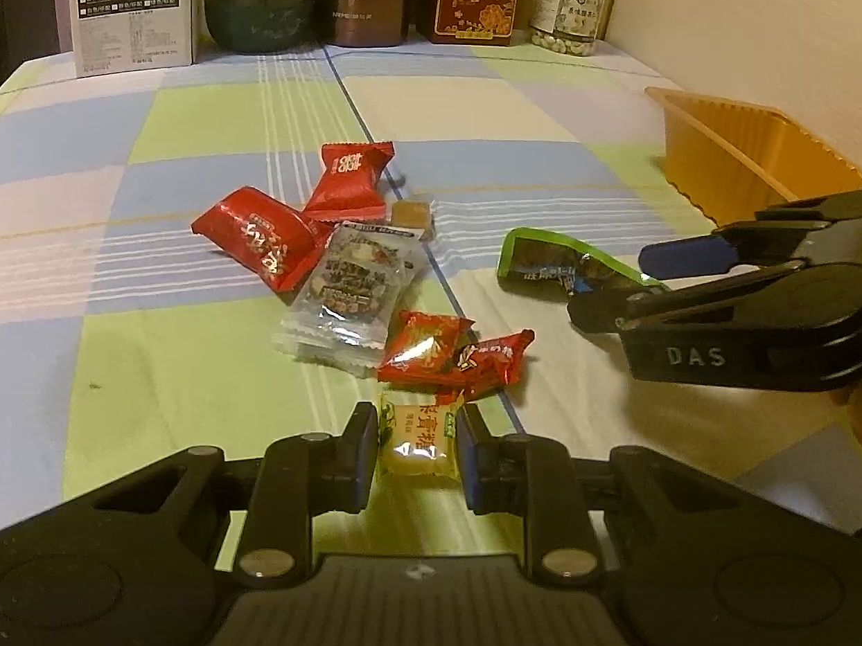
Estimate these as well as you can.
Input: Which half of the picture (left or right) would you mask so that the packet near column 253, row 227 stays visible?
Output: right
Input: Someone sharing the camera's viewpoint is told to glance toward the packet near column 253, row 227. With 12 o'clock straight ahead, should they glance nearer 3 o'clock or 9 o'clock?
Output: 9 o'clock
